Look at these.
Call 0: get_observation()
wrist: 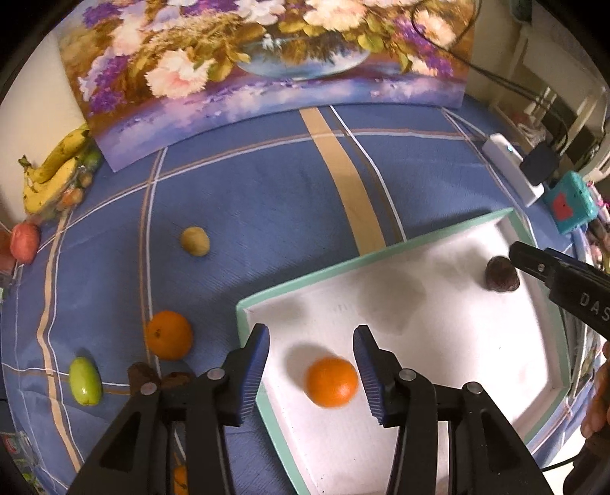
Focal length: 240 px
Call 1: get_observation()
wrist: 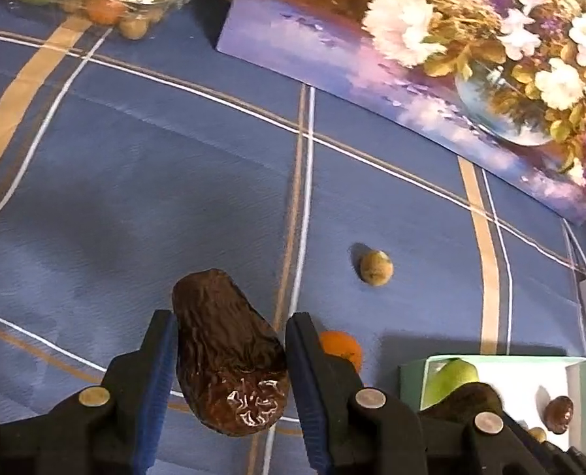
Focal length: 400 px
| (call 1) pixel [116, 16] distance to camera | 0.286 metres |
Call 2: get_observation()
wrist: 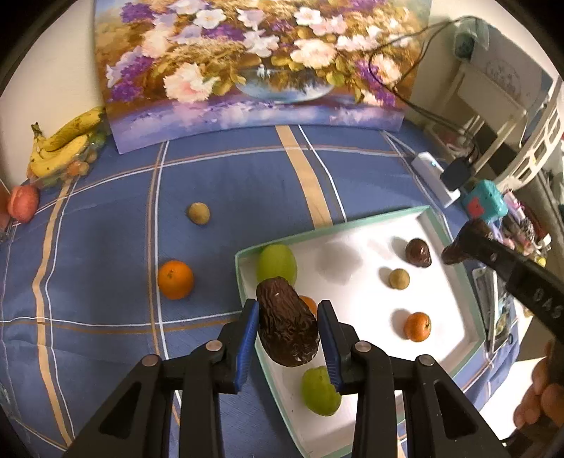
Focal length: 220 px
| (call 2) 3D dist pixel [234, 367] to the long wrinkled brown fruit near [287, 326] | 0.044 metres |
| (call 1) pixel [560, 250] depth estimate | 0.468 metres |
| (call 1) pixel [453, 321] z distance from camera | 0.319 metres |
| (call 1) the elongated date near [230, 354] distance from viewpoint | 0.111 metres |
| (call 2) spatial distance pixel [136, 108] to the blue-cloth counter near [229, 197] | 0.233 metres |
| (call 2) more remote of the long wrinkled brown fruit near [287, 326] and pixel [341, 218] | Pixel [341, 218] |
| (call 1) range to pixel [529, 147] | 0.416 metres |
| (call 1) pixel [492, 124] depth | 0.396 metres |
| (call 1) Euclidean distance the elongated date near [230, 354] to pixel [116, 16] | 0.315 metres |
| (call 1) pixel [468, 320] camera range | 0.327 metres |
